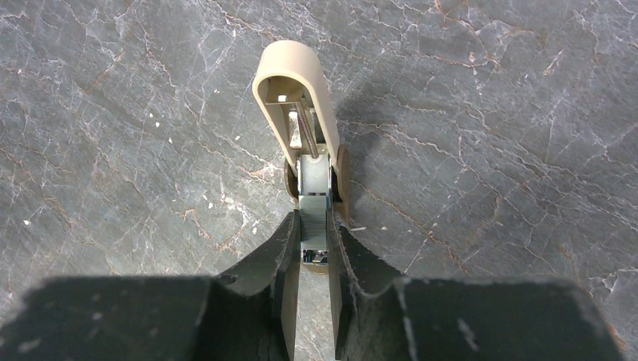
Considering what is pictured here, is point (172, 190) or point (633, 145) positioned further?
point (172, 190)

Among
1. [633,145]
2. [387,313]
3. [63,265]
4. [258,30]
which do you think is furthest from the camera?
[63,265]

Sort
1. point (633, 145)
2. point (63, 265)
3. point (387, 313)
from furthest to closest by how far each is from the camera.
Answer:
point (63, 265) → point (633, 145) → point (387, 313)

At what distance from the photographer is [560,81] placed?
0.468ft

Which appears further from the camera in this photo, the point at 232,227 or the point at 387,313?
the point at 232,227

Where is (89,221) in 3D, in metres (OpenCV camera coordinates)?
(-0.152, 0.027, 0.216)

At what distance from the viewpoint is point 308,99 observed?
12.2 centimetres

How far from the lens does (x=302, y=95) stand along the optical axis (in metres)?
0.118

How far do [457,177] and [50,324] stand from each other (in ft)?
0.512

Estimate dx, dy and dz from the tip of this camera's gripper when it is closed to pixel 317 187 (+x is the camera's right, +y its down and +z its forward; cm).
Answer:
(0.1, -1.4, 0.0)

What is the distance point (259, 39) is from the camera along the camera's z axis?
0.585 ft

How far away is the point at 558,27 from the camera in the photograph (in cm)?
14.2

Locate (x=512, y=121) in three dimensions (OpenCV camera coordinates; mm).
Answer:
(90, -28, 148)

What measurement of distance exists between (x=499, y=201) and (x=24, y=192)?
30.5cm

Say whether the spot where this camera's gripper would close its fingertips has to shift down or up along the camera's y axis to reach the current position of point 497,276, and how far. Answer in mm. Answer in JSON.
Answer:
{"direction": "down", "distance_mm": 30}

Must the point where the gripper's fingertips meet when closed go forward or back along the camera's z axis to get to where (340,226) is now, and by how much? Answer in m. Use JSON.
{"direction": "back", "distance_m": 0.027}

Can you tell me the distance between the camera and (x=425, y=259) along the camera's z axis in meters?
0.161

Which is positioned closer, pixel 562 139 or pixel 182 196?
pixel 562 139

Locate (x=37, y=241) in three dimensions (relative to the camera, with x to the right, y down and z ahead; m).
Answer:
(-0.200, 0.043, 0.230)

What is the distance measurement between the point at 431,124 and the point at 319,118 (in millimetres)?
64

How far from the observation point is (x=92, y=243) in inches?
8.53

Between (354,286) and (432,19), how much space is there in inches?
5.55

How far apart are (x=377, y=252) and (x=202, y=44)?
0.501 ft

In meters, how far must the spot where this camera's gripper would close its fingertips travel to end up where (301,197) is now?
0.011

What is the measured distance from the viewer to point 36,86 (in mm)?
223

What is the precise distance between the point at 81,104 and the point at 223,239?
13.4 cm

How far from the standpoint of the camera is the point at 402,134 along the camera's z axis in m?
0.161
